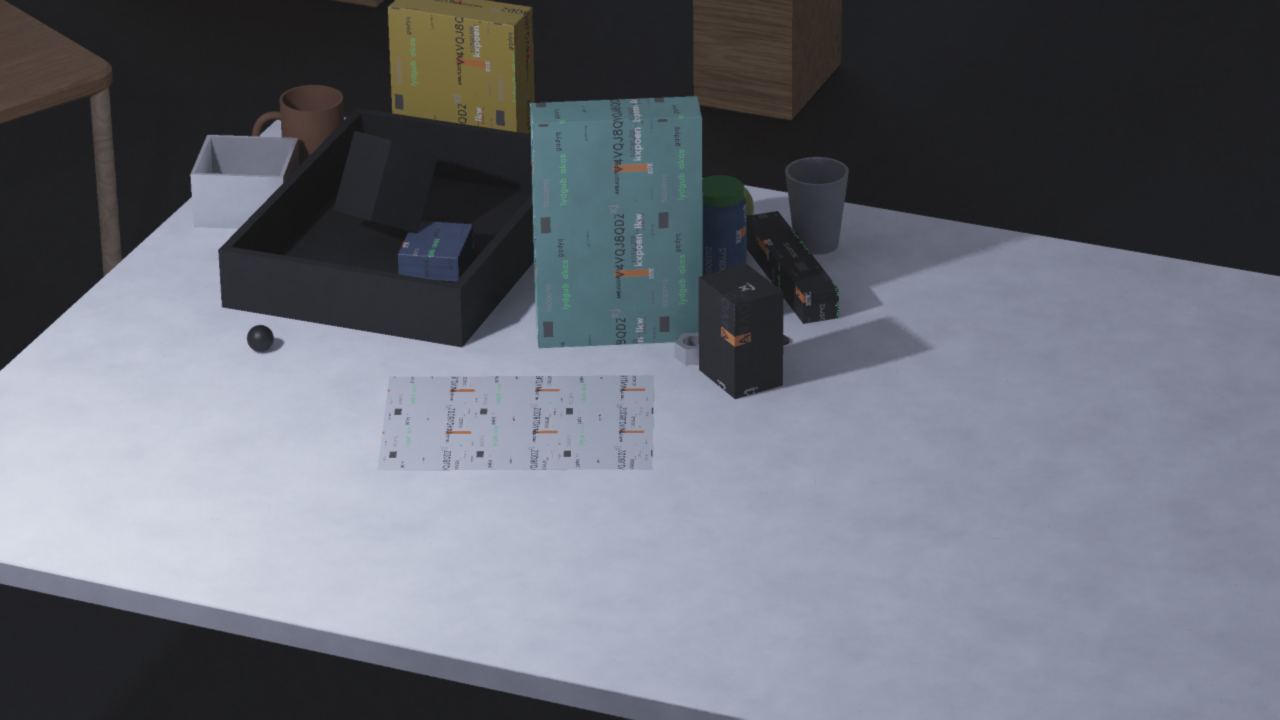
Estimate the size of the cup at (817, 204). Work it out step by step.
Real size ≈ 11.6 cm
Endpoints: (817, 157), (817, 254)
Size in the image = 254 - 157 = 97 px
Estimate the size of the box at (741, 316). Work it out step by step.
Real size ≈ 14.7 cm
Endpoints: (741, 265), (741, 397)
Size in the image = 397 - 265 = 132 px
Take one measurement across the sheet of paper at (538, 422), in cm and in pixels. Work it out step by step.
Real size ≈ 29.6 cm
Endpoints: (383, 423), (652, 422)
Size in the image = √((652 - 383)² + (423 - 422)²) = 269 px
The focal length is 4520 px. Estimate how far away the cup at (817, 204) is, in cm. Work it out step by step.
Distance = focal length × real size / size in the image = 4520 × 11.6 / 97 = 540.5 cm
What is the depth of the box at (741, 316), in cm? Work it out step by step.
Distance = focal length × real size / size in the image = 4520 × 14.7 / 132 = 503.4 cm
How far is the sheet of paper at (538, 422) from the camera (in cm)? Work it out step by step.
Distance = focal length × real size / size in the image = 4520 × 29.6 / 269 = 497.4 cm
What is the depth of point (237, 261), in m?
5.179
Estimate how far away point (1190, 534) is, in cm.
474.4
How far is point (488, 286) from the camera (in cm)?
517.5
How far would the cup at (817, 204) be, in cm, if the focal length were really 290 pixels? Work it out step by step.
Distance = focal length × real size / size in the image = 290 × 11.6 / 97 = 34.7 cm
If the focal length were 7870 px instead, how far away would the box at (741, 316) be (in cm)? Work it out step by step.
Distance = focal length × real size / size in the image = 7870 × 14.7 / 132 = 876.4 cm
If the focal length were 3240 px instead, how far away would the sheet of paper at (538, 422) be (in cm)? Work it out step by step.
Distance = focal length × real size / size in the image = 3240 × 29.6 / 269 = 356.5 cm
